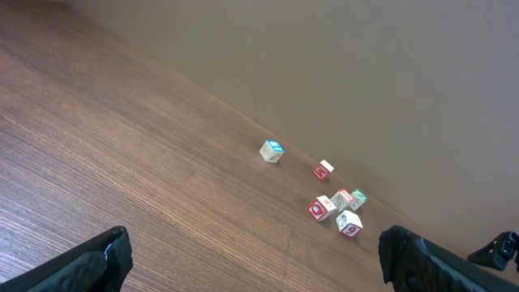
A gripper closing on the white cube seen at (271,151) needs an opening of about 3.7 cm.
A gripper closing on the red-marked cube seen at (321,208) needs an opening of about 3.8 cm.
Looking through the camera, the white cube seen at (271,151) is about 50.1 cm away.
